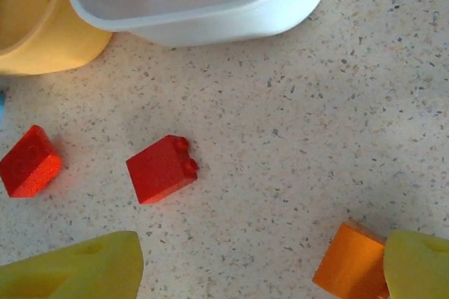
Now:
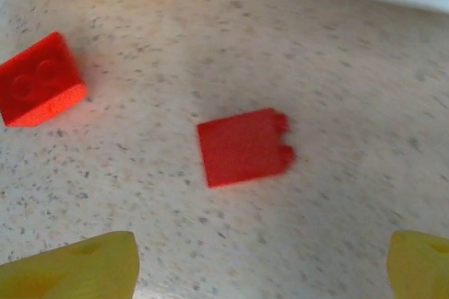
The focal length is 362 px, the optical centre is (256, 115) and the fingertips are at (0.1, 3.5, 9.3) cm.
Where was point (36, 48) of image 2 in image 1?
[23, 139]
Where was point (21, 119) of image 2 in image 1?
[18, 189]
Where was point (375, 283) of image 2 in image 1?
[274, 249]
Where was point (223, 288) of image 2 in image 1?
[170, 283]
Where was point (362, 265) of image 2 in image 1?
[262, 236]
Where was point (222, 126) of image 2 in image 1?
[141, 156]
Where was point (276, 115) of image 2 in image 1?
[176, 139]
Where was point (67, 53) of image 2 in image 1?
[42, 137]
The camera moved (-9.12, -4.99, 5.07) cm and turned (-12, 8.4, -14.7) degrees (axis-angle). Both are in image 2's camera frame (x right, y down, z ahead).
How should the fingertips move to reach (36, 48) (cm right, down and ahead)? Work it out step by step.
Same point in image 1: (23, 139)
Lens distortion: small
With the camera's turn undone = (23, 139) rotated by (12, -8.4, 14.7) degrees = (-56, -15)
Disparity in x = -56 - 36 = -92 px
Pixels from centre = -56 - 256 = -312 px
Depth = (focal length * move right - pixels from centre * move ahead) / disparity = (362 * (-9.12) - (-312) * 5.07) / (-92) = (-3301.44 - (-1581.84)) / (-92) = -1719.6 / (-92) = 18.7 cm
Right of the camera = (x - centre x) * depth / focal length = (36 - 256) * 18.7 / 362 = -11.4 cm
Down from the camera = (y - centre y) * depth / focal length = (48 - 115) * 18.7 / 362 = -3.5 cm
Offset = (right, down, depth) - fingertips = (-11.4, -3.5, 18.7) - (0.1, 3.5, 9.3) = (-11.5, -7.0, 9.4) cm
Between the fingers? no
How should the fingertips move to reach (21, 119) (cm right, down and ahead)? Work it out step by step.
Same point in image 1: (18, 189)
Lens distortion: small
With the camera's turn undone = (18, 189) rotated by (12, -8.4, 14.7) degrees = (-68, 40)
Disparity in x = -68 - 21 = -89 px
Pixels from centre = -68 - 256 = -324 px
Depth = (focal length * move right - pixels from centre * move ahead) / disparity = (362 * (-9.12) - (-324) * 5.07) / (-89) = (-3301.44 - (-1642.68)) / (-89) = -1658.76 / (-89) = 18.6 cm
Right of the camera: about -12.2 cm
Down from the camera: about 0.2 cm
Offset = (right, down, depth) - fingertips = (-12.2, 0.2, 18.6) - (0.1, 3.5, 9.3) = (-12.3, -3.3, 9.3) cm
Between the fingers? no
